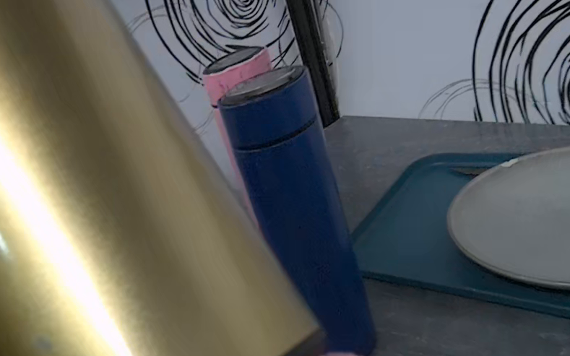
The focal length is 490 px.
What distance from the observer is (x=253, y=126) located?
0.316 metres

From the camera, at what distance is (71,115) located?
90 mm

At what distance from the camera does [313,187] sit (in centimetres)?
33.8

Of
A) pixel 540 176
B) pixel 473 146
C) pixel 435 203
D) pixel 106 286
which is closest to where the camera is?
pixel 106 286

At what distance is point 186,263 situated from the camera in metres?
0.083

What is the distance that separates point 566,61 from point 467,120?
0.479 ft

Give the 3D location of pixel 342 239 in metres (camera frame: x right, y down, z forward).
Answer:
(0.040, 0.044, 0.364)

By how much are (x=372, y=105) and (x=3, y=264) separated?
0.838m

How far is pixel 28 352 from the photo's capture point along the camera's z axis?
0.260 ft

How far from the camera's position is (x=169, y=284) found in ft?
0.264

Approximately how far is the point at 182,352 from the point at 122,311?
0.012m

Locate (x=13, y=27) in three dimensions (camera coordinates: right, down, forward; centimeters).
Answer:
(-5.4, -2.8, 9.4)

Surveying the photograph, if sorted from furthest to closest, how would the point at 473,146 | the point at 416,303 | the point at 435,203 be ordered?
the point at 473,146 > the point at 435,203 > the point at 416,303

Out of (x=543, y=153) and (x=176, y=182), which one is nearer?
(x=176, y=182)

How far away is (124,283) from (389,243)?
17.86 inches

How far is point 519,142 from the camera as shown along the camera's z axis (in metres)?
0.616

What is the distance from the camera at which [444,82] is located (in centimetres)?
77.0

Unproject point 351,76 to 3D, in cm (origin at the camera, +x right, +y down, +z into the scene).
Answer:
(11.0, -16.1, 89.7)

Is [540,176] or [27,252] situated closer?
[27,252]

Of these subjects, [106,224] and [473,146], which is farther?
[473,146]

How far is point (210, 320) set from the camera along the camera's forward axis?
0.260ft

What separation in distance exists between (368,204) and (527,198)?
0.169 metres

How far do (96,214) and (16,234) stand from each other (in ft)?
0.051
